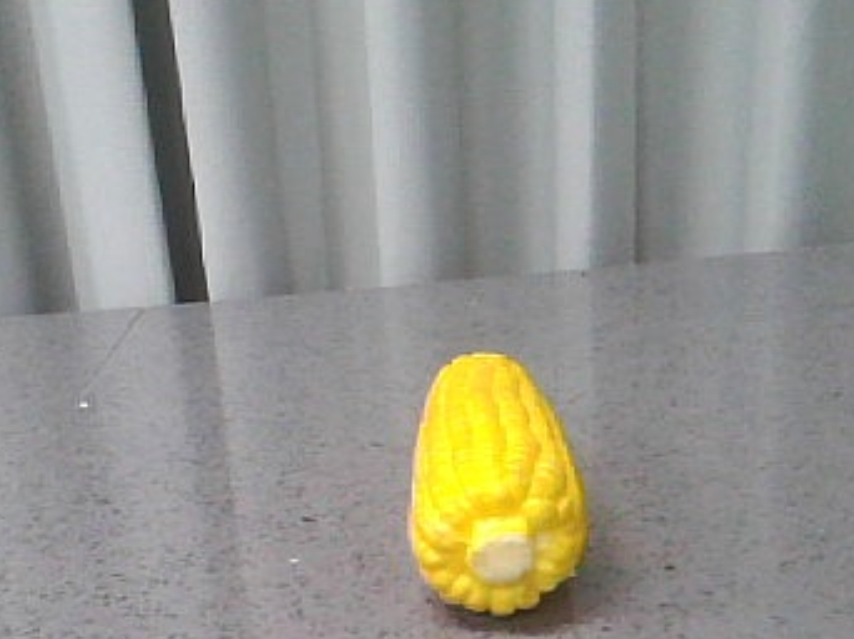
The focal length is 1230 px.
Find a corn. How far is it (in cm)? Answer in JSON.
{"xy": [498, 485], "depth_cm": 33.6}
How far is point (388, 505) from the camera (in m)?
0.442
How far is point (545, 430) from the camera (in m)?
0.370
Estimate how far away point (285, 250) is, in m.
0.787
